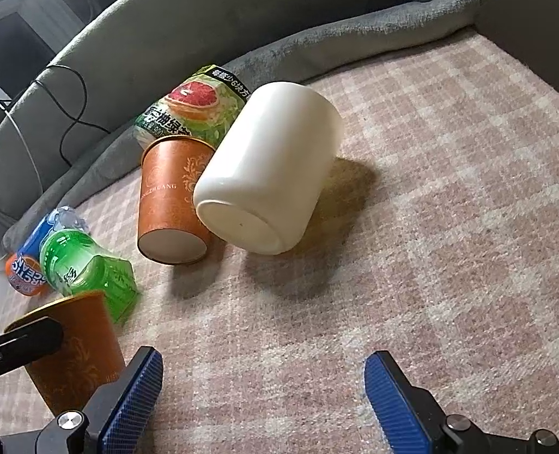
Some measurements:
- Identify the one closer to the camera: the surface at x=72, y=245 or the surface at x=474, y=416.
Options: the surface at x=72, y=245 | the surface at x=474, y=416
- the surface at x=474, y=416
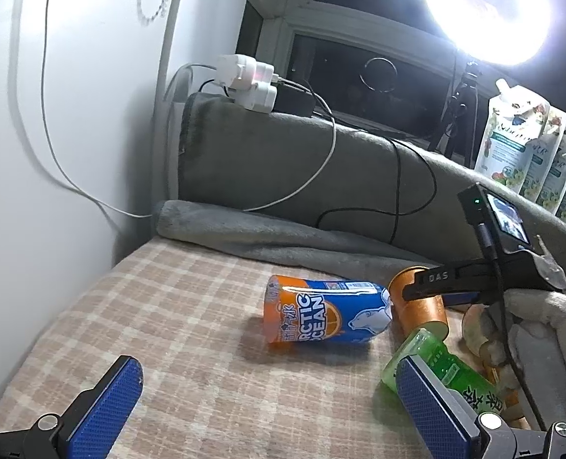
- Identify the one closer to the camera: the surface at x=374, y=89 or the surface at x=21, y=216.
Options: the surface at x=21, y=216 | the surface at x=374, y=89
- the surface at x=21, y=216
